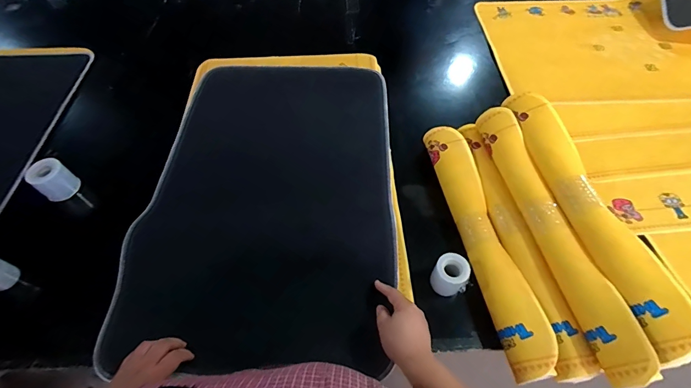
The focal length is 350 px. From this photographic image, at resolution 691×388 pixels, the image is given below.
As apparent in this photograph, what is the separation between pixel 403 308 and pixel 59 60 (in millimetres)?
1292

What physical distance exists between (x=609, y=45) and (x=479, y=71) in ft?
1.358

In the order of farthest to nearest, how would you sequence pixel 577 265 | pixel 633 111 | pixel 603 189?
pixel 633 111 > pixel 603 189 > pixel 577 265

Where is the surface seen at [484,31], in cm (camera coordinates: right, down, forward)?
(43.1, -50.4, 109.6)

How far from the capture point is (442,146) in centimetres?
75.7

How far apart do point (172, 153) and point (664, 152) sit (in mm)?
1113

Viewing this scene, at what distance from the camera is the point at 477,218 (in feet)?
2.116

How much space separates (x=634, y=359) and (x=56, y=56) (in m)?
1.584

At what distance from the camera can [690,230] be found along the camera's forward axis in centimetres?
69.7

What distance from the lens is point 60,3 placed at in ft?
3.871

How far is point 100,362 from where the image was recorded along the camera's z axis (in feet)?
1.852

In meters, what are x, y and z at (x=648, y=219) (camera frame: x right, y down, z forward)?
(0.611, 0.051, 0.713)

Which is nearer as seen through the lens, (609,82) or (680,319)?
(680,319)

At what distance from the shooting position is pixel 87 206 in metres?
0.809

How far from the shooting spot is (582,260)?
54.7 centimetres

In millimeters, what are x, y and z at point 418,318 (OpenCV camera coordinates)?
(109, 186, 528)

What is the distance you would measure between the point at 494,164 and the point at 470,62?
0.442 metres

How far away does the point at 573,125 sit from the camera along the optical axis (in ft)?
2.838

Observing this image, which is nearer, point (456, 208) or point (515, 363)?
point (515, 363)

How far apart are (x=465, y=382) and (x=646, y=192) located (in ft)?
2.340

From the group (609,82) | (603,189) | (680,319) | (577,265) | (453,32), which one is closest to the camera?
(680,319)

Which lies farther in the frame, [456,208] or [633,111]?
[633,111]

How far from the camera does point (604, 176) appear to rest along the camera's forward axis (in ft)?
2.555
